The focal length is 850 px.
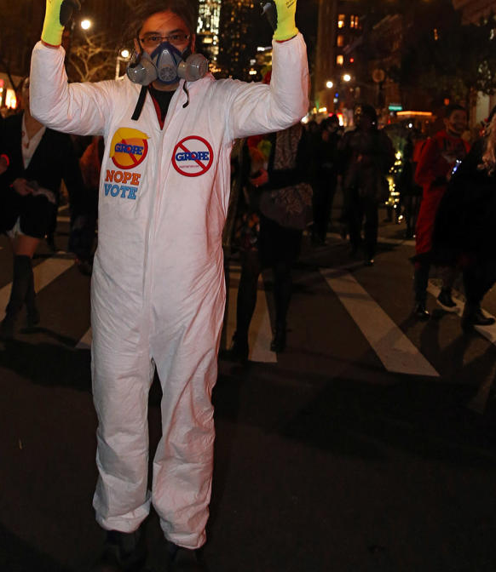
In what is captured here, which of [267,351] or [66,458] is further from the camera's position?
[267,351]

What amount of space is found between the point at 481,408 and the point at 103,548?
124 inches

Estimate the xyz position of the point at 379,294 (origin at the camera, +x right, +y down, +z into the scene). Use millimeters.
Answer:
(1465, 82, 9704)

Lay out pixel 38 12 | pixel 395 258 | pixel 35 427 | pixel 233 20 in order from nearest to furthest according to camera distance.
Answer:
pixel 35 427
pixel 395 258
pixel 38 12
pixel 233 20

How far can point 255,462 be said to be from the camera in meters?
4.44

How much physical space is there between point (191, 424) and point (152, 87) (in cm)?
129

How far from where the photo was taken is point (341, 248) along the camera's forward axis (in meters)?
13.8

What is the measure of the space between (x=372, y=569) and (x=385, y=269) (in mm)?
8457

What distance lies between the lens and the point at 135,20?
3244 mm

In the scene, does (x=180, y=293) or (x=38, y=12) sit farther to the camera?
(x=38, y=12)

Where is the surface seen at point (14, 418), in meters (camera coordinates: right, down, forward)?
(-1.32, 0.75, 4.83)

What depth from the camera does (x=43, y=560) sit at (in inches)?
129

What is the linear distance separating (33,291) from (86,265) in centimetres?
74

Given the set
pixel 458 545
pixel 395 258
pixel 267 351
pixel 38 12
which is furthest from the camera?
pixel 38 12

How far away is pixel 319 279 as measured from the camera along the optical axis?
1055cm

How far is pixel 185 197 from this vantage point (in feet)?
10.0

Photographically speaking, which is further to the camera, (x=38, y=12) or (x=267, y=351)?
(x=38, y=12)

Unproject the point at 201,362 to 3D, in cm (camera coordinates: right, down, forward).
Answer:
(-17, 28, 314)

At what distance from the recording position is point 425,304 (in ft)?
29.0

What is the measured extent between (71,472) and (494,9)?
60.8 metres

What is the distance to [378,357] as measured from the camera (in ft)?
22.4

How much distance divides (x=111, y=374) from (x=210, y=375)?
0.37m

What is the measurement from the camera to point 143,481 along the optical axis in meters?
3.22
